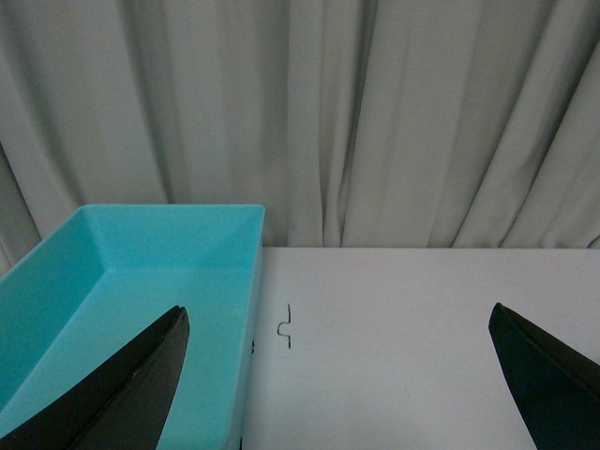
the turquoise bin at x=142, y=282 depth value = 49.5 centimeters
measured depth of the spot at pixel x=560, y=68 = 40.5 centimeters
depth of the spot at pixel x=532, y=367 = 8.4 centimeters
